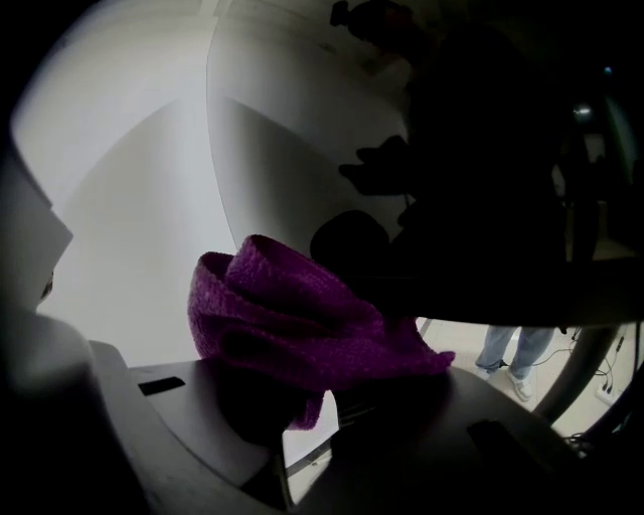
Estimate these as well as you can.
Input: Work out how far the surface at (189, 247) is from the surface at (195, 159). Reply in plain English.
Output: The distance of the surface at (189, 247) from the surface at (195, 159) is about 0.241 metres.
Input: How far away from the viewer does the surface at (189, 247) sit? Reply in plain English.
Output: Seen from the camera, the surface at (189, 247) lies at a depth of 0.293 metres.
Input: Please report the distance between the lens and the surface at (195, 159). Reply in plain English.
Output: The camera sees the surface at (195, 159) at a depth of 0.291 metres.
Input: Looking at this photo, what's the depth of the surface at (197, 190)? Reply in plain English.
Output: Relative to the camera, the surface at (197, 190) sits at a depth of 0.301 metres.
